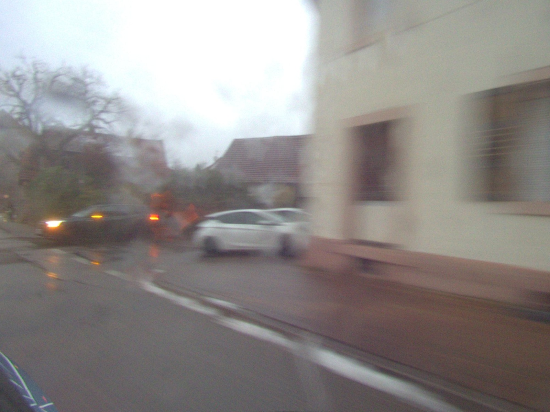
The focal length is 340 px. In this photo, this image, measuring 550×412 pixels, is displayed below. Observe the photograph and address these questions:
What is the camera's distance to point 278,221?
410 inches

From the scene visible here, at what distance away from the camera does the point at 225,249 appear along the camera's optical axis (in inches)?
428

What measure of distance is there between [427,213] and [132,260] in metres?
8.47

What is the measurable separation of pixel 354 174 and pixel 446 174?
1.95 meters

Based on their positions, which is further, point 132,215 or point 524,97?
point 132,215

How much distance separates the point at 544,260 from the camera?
13.6ft

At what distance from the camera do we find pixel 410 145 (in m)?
5.75

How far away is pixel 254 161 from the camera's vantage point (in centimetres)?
3826

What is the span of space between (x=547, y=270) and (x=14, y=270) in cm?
1074

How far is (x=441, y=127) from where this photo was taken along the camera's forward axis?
5.30 metres

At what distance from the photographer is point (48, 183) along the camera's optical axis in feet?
69.5

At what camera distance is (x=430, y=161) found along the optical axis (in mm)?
5457

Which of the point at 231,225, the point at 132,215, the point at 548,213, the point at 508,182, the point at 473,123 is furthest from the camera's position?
the point at 132,215

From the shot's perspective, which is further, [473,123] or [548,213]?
[473,123]

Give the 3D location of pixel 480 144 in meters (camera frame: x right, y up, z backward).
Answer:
(2.94, 0.86, -4.77)

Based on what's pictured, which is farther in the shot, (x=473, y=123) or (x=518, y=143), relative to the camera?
(x=473, y=123)

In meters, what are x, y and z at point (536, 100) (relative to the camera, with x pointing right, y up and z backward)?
(3.48, 1.37, -4.41)

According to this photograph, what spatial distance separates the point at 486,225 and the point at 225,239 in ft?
25.1

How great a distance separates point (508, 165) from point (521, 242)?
3.32 ft

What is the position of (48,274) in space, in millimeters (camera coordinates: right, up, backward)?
(-5280, -1564, -8255)

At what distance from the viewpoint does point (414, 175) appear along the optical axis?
5657 mm

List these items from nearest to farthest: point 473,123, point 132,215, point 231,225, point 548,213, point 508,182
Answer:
point 548,213
point 508,182
point 473,123
point 231,225
point 132,215

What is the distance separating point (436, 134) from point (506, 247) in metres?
1.93
